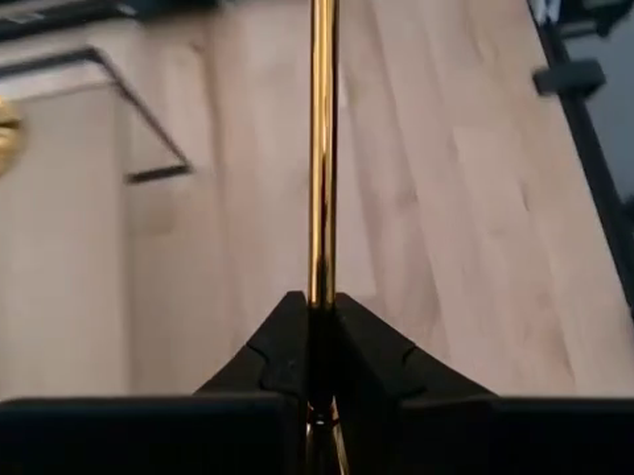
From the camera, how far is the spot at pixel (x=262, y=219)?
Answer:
The spot at pixel (x=262, y=219) sits about 40.8 centimetres away.
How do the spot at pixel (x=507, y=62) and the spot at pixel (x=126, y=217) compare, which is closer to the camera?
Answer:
The spot at pixel (x=126, y=217).
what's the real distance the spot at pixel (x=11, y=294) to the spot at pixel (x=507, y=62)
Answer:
About 48.0 centimetres.
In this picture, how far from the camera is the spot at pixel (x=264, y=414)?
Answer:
Roughly 3.5 centimetres from the viewpoint.
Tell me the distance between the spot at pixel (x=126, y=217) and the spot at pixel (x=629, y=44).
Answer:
Looks like 167.6 centimetres.
